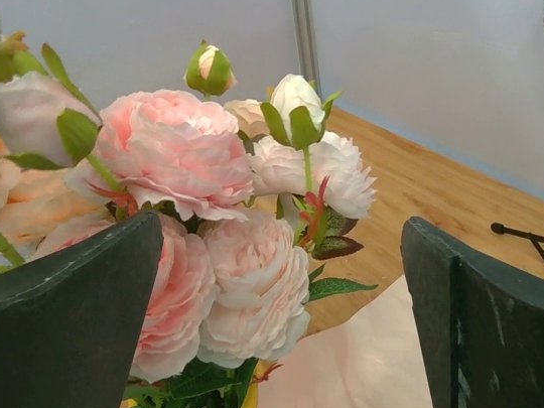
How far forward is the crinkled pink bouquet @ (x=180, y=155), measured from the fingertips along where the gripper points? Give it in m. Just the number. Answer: 0.026
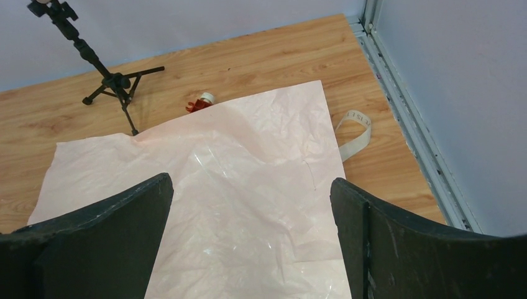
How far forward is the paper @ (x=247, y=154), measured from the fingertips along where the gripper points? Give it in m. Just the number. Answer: 0.197
